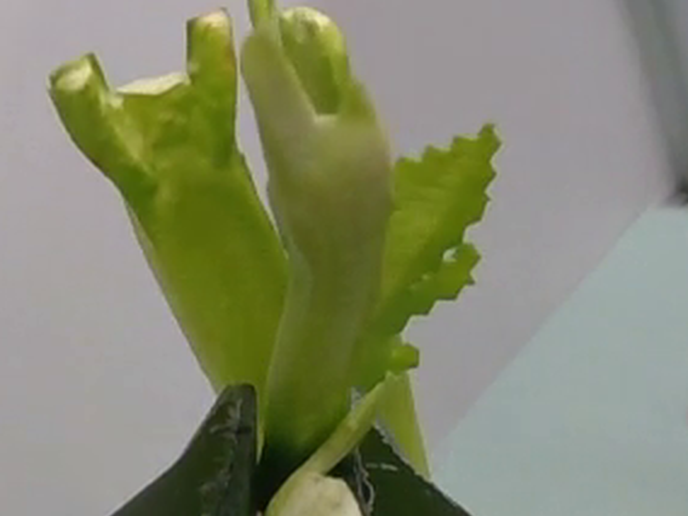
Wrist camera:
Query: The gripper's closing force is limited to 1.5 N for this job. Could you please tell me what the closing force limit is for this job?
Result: 1.5 N
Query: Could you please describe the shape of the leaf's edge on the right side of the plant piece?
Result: Jagged and toothed
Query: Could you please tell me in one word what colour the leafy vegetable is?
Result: Green
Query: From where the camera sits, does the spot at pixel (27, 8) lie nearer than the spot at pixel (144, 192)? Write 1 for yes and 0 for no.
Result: 0
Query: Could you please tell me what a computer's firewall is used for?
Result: Blocking unwanted network traffic
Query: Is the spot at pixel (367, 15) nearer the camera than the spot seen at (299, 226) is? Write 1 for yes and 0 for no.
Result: 0
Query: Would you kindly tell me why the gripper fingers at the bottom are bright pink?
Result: They're actually dark, not pink.
